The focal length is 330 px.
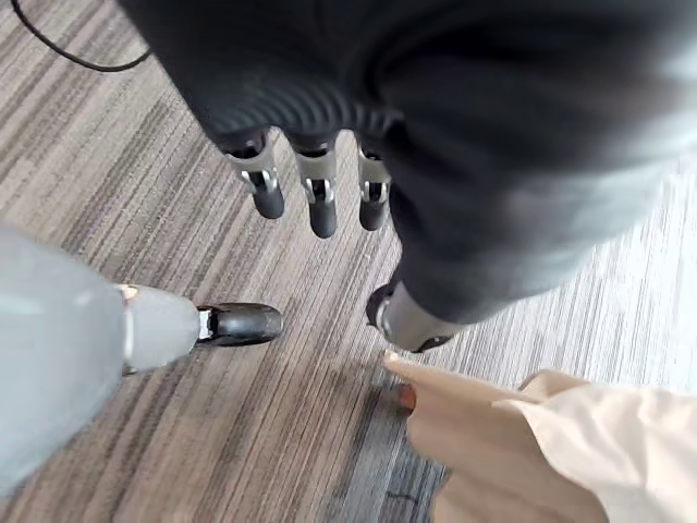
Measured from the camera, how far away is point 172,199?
0.497 metres

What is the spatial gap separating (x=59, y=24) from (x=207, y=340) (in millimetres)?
511

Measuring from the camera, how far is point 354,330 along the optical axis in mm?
581

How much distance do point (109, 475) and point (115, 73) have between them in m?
0.567

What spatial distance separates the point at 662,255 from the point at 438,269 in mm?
1349

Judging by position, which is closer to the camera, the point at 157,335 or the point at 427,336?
the point at 427,336

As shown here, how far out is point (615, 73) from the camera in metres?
0.037

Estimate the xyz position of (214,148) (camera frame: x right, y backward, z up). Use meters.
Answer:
(-0.231, -0.529, 0.198)

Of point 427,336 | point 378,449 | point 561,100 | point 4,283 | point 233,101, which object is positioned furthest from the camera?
point 378,449

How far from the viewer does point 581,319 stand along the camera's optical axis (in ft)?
2.750

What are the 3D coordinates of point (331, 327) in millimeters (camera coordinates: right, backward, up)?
(-45, -565, -95)

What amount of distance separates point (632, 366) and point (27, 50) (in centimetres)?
141.4

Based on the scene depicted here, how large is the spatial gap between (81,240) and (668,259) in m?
1.488

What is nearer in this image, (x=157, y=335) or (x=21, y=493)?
(x=157, y=335)

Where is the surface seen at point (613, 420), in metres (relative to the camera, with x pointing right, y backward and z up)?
(0.203, -0.261, -0.117)

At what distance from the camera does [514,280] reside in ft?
0.193

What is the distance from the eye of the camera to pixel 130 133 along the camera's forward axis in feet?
1.598

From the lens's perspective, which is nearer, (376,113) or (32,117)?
(376,113)

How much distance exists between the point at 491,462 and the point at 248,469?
34.3 cm

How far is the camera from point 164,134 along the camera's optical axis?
50.4 cm

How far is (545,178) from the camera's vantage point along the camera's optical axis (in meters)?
0.045

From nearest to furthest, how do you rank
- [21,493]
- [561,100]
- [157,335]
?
[561,100] → [157,335] → [21,493]

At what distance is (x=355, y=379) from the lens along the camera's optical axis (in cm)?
56.9
